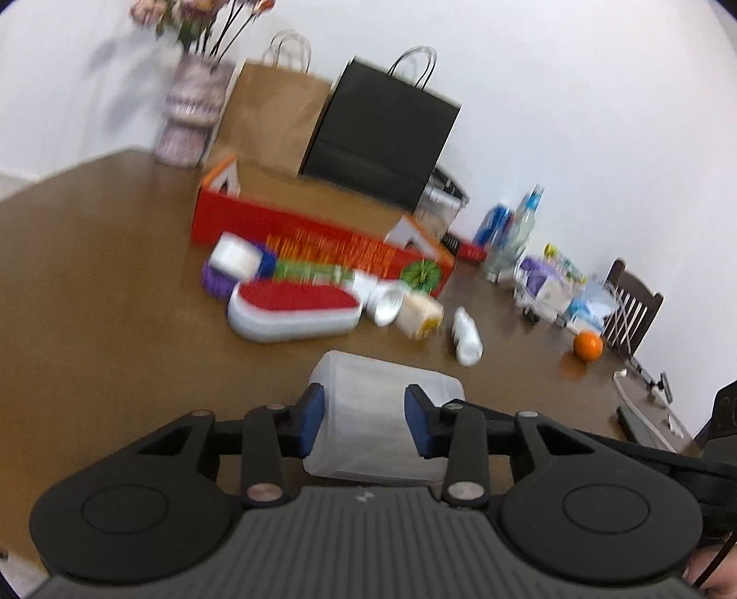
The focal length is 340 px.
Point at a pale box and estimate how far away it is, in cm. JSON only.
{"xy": [420, 316], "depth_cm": 37.9}
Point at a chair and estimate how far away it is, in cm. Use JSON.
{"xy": [631, 304], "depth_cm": 103.9}
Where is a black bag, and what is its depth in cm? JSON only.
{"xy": [385, 125], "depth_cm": 63.9}
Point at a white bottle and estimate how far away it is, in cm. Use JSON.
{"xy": [466, 337], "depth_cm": 38.6}
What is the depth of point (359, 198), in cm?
60.3
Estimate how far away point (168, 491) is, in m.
0.053
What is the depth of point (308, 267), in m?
0.359
